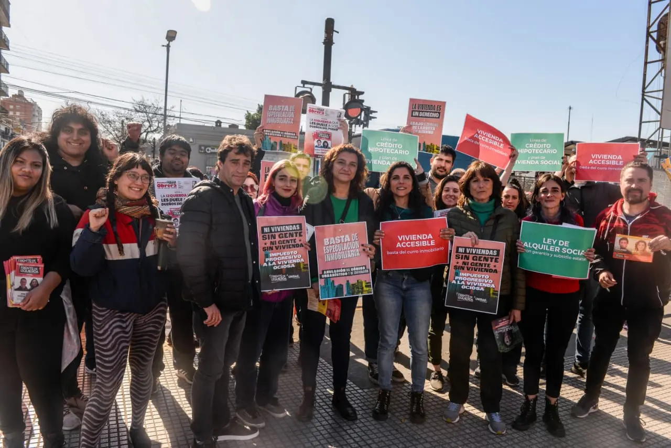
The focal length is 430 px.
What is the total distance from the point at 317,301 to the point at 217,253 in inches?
39.1

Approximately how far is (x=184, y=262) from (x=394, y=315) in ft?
5.89

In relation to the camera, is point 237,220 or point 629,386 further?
point 629,386

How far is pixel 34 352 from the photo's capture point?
106 inches

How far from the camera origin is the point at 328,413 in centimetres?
360

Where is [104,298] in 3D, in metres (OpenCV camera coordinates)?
(-1.42, 0.46, 2.67)

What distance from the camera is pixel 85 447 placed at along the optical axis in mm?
2688

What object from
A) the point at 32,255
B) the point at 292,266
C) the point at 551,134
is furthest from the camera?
the point at 551,134

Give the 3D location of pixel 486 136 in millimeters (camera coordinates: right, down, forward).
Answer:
(1889, -1090, 5402)

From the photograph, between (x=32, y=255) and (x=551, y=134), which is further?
(x=551, y=134)

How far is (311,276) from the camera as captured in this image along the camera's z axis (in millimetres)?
3529

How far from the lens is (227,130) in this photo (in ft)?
144

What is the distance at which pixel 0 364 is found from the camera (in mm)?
2631

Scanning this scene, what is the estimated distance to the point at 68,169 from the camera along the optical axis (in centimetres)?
340

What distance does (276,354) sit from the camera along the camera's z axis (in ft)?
11.8

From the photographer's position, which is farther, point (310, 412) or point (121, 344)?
point (310, 412)

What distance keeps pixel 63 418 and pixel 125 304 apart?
124 cm

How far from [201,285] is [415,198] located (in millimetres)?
1942

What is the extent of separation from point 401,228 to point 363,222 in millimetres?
337

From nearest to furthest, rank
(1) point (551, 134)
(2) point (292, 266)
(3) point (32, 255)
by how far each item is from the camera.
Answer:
(3) point (32, 255) < (2) point (292, 266) < (1) point (551, 134)

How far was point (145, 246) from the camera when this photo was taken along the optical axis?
9.20 feet

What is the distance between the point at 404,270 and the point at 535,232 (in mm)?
1121

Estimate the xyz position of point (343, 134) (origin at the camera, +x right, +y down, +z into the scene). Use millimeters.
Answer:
(102, -1207, 5809)
